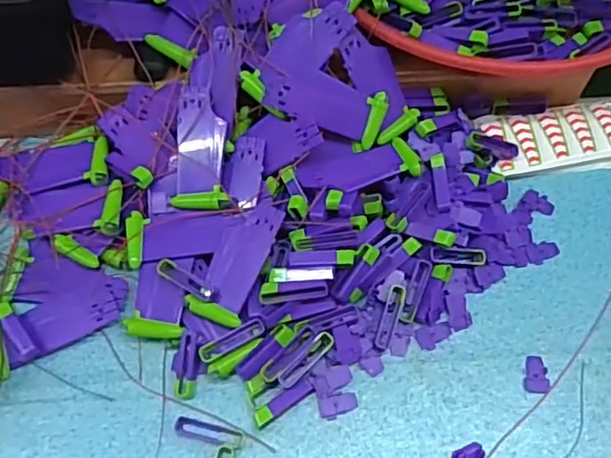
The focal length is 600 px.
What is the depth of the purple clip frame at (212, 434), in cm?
40.1
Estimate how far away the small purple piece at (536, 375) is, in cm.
43.2
